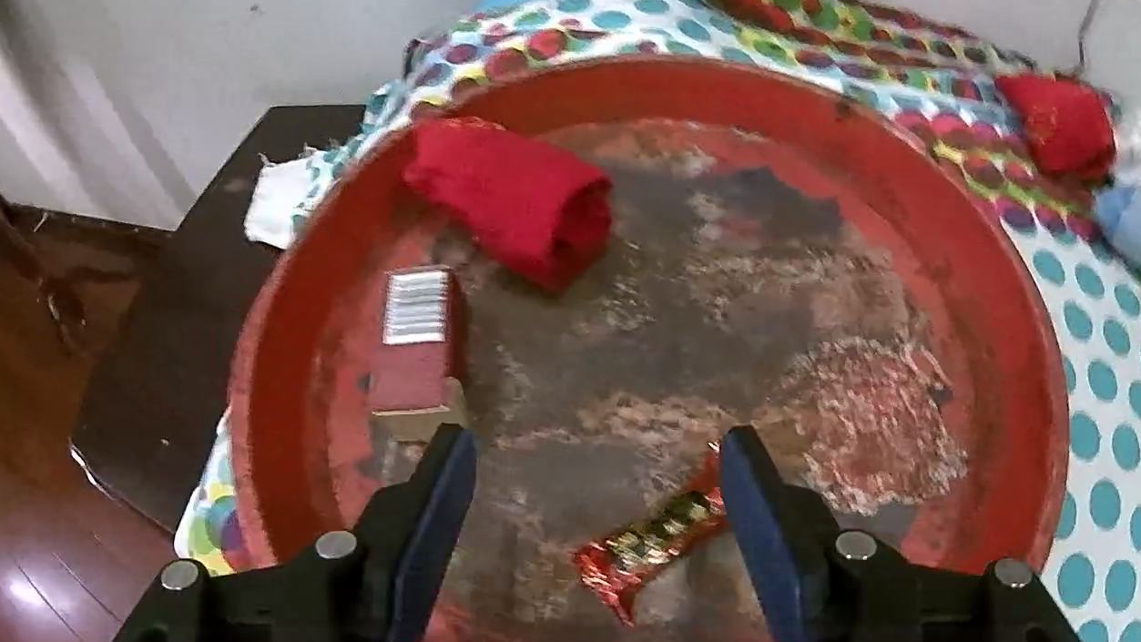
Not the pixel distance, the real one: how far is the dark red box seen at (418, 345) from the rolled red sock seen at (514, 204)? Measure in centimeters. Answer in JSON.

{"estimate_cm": 6.5}

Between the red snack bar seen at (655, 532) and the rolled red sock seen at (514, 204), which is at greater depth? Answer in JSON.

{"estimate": "rolled red sock"}

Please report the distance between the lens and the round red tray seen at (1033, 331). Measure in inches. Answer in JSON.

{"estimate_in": 6.9}

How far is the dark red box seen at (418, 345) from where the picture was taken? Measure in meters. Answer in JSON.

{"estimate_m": 0.195}

